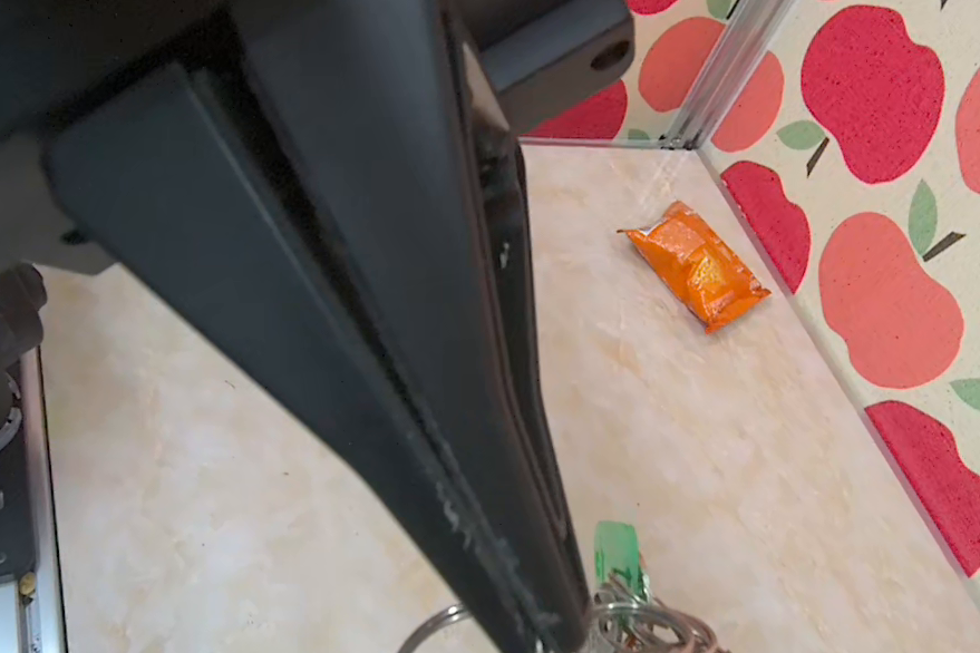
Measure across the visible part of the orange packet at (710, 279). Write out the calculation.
Actual size ≈ 12.2 cm
Edges: (658, 221), (741, 314)
Apparent size = √((741 − 658)² + (314 − 221)²) = 125 px
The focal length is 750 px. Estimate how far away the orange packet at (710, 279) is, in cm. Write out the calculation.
Depth = focal length × actual size / apparent size = 750 × 12.2 / 125 = 73.2 cm
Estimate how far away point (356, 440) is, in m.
0.089
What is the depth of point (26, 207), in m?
0.090
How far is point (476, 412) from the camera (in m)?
0.089
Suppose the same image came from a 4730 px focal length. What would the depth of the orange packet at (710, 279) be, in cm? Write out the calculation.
Depth = focal length × actual size / apparent size = 4730 × 12.2 / 125 = 461.6 cm
